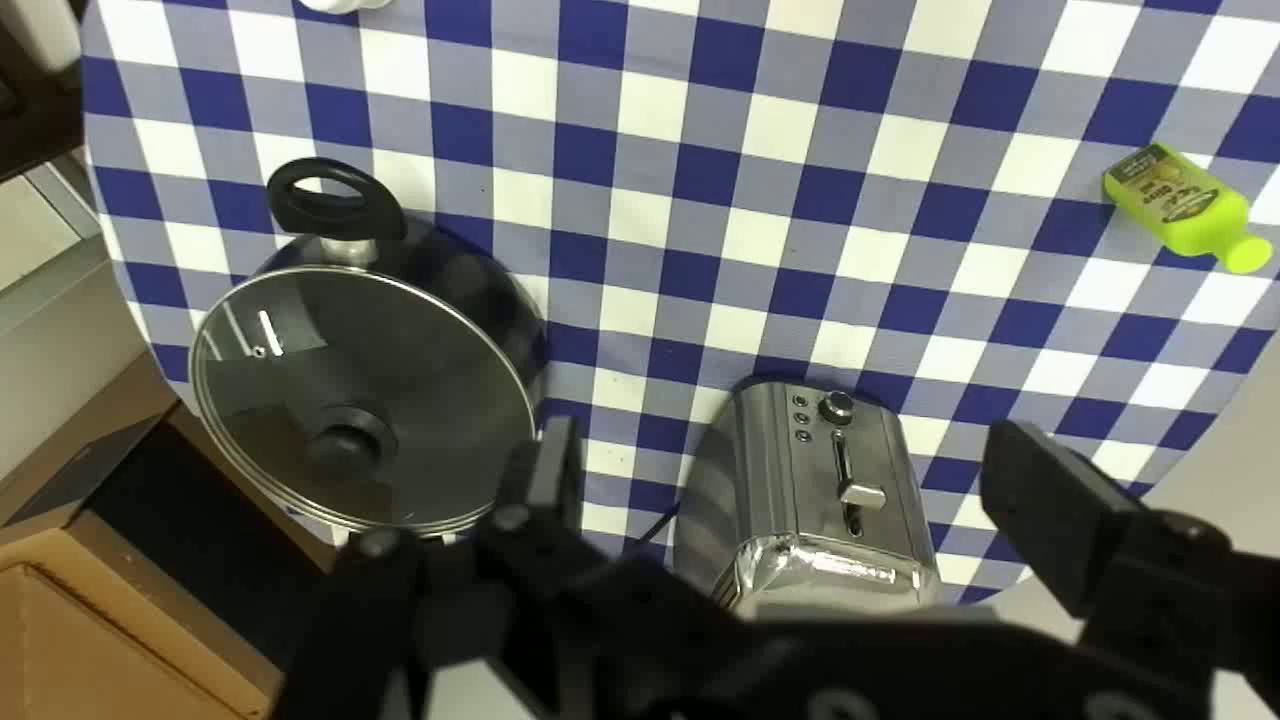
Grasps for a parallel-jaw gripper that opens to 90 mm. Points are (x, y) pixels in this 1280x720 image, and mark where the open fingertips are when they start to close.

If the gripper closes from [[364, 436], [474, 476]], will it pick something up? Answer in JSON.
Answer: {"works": false, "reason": "finger_hits_object"}

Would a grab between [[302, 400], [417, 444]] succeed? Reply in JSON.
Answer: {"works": true}

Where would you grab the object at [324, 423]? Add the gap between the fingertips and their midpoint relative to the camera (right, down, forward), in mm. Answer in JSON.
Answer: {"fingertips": [[301, 405], [412, 455]], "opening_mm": 82, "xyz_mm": [-201, 48, 519]}

